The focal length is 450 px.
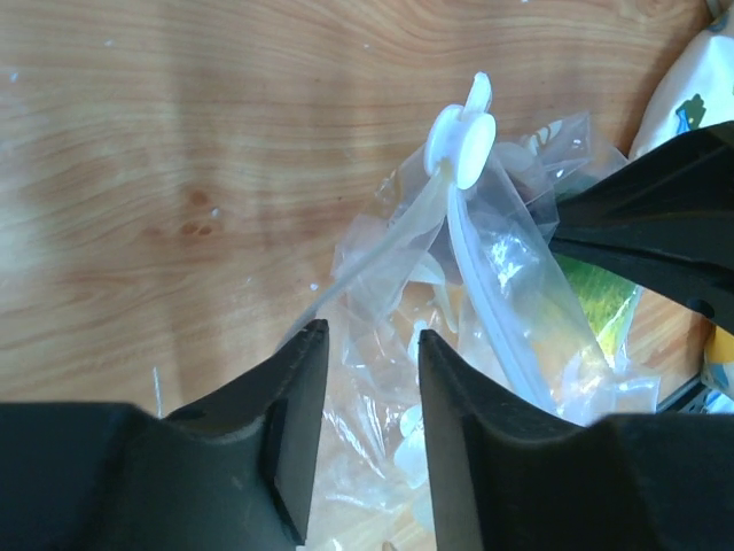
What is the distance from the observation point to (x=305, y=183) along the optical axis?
6.78 inches

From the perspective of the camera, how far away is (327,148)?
6.82 inches

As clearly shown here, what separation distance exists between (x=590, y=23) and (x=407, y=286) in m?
0.177

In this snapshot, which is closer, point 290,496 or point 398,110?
point 290,496

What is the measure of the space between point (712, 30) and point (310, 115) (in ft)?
0.977

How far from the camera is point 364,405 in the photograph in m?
0.222

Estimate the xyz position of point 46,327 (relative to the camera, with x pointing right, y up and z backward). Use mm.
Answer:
(-101, -15, -136)

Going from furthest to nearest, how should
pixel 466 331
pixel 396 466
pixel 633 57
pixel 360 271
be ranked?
pixel 633 57
pixel 396 466
pixel 466 331
pixel 360 271

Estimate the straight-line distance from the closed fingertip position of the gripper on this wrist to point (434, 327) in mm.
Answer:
86

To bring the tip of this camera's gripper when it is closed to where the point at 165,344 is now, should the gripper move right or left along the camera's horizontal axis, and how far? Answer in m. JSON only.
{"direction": "left", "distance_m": 0.073}

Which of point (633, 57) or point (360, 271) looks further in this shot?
point (633, 57)

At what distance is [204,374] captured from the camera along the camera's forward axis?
170 mm

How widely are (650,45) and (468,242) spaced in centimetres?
22.9

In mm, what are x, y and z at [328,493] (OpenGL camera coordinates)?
(-23, -108, -225)

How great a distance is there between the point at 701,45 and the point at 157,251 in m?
0.338

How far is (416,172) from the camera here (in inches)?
7.83

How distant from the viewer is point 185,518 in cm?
4.8

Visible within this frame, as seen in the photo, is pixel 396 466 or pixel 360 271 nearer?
pixel 360 271

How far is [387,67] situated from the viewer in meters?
0.178

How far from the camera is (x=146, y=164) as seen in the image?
13.9 cm

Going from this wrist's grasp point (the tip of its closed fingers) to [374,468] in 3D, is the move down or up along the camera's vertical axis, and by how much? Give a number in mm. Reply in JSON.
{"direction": "down", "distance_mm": 83}

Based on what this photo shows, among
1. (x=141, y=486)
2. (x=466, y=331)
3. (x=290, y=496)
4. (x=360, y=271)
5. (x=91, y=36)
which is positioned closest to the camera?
(x=141, y=486)

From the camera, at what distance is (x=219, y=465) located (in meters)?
0.050

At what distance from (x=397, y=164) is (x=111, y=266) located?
4.61 inches

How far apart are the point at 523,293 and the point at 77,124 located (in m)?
0.161

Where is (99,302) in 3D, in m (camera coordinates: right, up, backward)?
(-0.088, -0.007, -0.142)

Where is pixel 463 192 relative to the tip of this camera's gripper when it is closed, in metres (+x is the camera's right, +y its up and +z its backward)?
(0.034, 0.051, -0.015)
